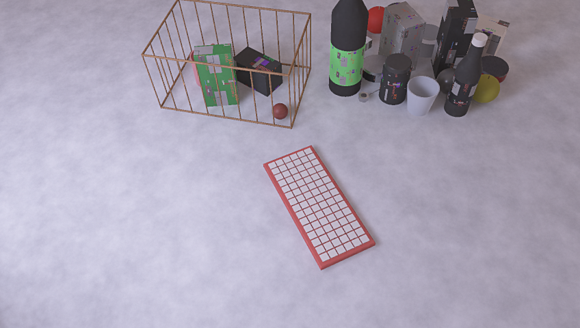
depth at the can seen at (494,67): 1.3 meters.
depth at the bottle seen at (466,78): 1.1 meters.
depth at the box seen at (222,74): 1.2 meters.
